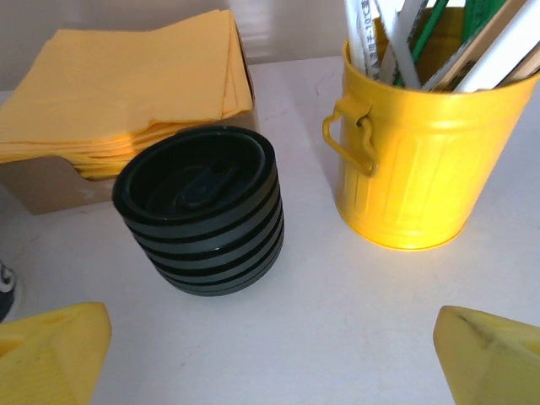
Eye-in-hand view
Query: Would the hand remain short of the yellow bucket at (413, 169) following a 20 centimetres forward move along its axis? True or false?
Result: False
Query: gripper has to go right for the yellow bucket at (413, 169)? True or false?
Result: True
